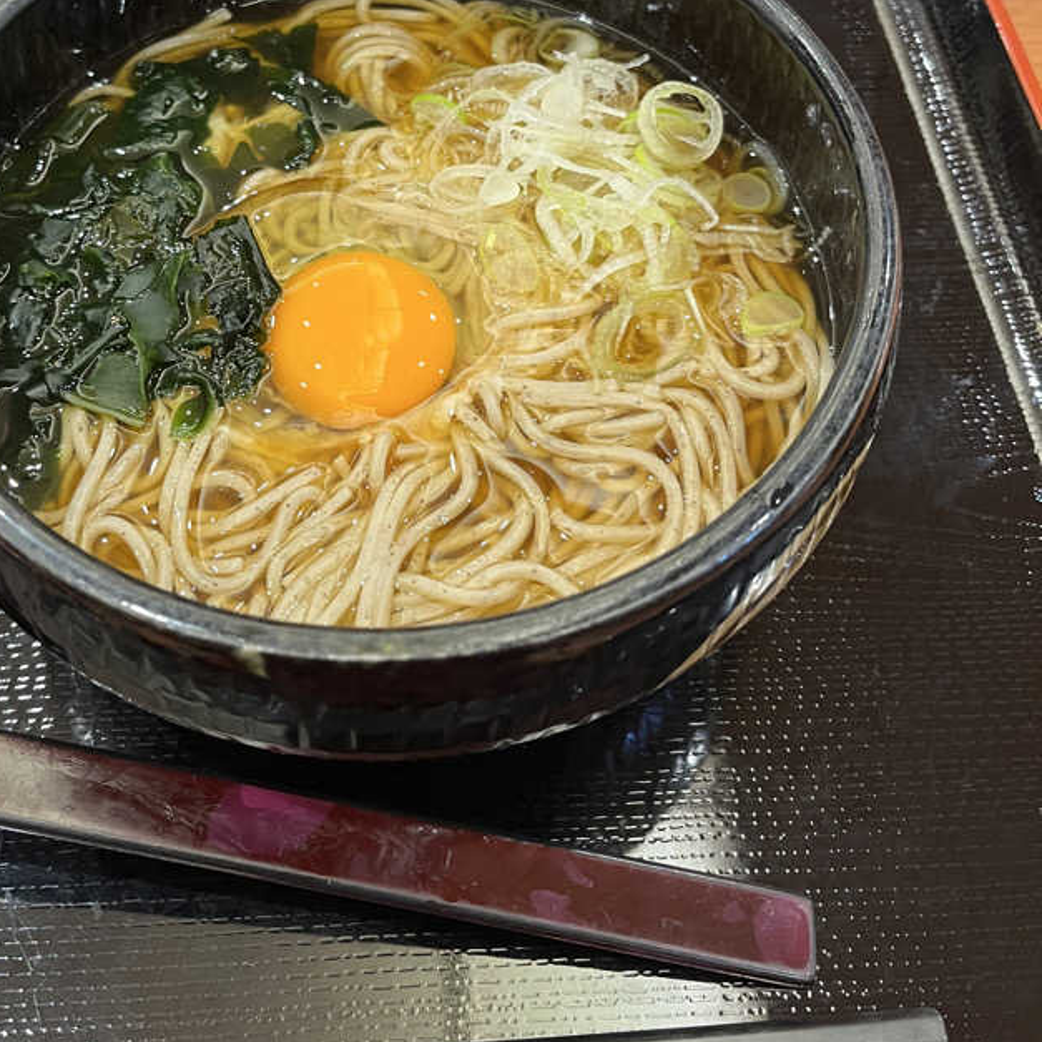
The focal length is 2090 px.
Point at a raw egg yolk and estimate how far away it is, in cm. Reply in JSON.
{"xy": [359, 339], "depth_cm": 43.3}
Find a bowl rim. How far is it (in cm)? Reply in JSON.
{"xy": [383, 642], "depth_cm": 33.2}
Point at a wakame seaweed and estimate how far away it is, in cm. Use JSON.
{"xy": [127, 253], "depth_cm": 44.2}
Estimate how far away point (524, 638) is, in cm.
33.3
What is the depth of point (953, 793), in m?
0.388
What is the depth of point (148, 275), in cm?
43.8
